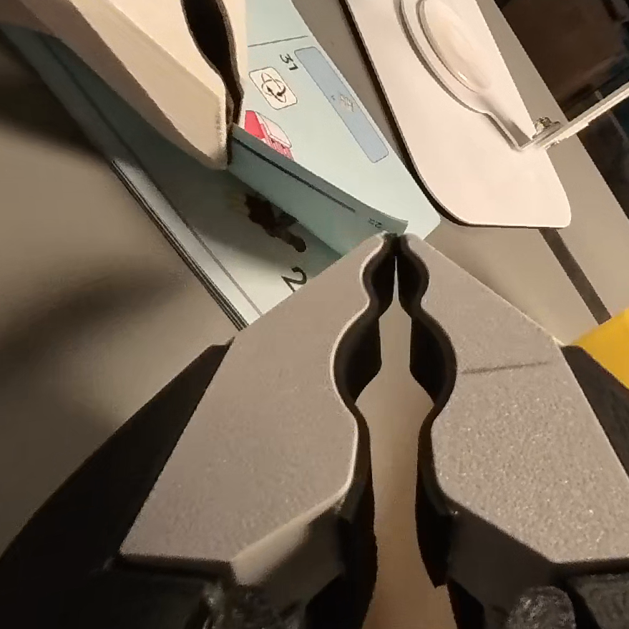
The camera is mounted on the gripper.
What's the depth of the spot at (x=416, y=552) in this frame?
171 millimeters

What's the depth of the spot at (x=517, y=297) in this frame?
271 millimeters

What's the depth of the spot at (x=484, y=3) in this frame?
416 millimeters

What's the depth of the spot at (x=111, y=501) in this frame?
77 millimeters

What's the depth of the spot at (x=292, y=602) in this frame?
75 millimeters

